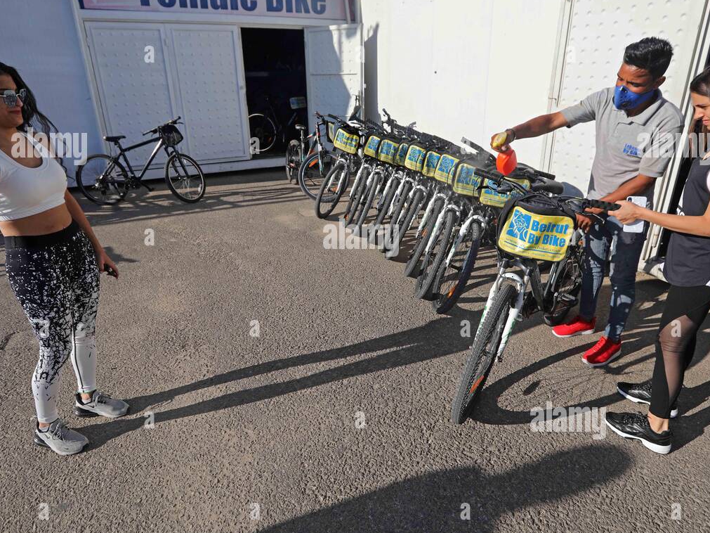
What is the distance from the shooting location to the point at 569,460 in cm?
248

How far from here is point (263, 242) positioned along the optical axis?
5853 mm

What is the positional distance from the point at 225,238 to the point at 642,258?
497cm

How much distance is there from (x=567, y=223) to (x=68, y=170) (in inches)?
351

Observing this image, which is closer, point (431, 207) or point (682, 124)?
point (682, 124)

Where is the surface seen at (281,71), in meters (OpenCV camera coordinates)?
(-2.07, -5.48, 12.69)

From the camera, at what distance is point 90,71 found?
8008 mm

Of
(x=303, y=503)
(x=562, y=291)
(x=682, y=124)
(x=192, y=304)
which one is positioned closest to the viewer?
(x=303, y=503)

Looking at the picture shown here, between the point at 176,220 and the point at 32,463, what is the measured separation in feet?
15.3

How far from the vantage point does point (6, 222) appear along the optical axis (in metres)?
2.13

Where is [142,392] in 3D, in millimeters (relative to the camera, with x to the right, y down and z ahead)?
(-1459, 868, 3085)

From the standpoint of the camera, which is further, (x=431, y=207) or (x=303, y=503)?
(x=431, y=207)

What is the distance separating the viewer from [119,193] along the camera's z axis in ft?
25.2

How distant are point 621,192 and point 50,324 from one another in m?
3.50

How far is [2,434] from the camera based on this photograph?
2.74m

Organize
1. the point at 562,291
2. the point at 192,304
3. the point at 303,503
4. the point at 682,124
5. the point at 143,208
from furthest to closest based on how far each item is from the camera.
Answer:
the point at 143,208
the point at 192,304
the point at 562,291
the point at 682,124
the point at 303,503

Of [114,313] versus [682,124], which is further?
[114,313]

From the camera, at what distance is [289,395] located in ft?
10.0

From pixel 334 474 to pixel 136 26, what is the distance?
8.74 metres

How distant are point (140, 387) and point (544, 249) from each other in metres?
2.81

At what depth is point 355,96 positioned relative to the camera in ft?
30.0

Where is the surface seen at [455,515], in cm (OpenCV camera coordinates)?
(49, 122, 218)

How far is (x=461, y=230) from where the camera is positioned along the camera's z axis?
148 inches
